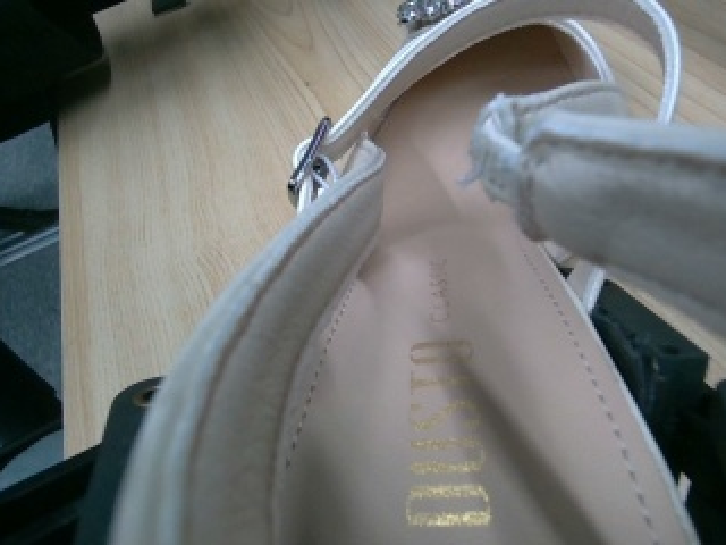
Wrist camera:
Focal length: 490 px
Q1. Compute the norm of the vector from the surface at x=14, y=200 to the surface at x=713, y=42.
A. 143.0 centimetres
B. 87.1 centimetres
A1. A

Q2. Give the depth of the surface at x=182, y=207 relative to the camera.
A. 19.1 centimetres
B. 35.0 centimetres
A2. A

Q3. Give me the range from the camera to the surface at x=64, y=210.
A. 11.0 centimetres
B. 20.7 centimetres
A3. B

Q4. Estimate how far from the lens the surface at x=23, y=284 is.
A. 29.1 centimetres
B. 107.7 centimetres
C. 15.1 centimetres
D. 56.0 centimetres
A4. B

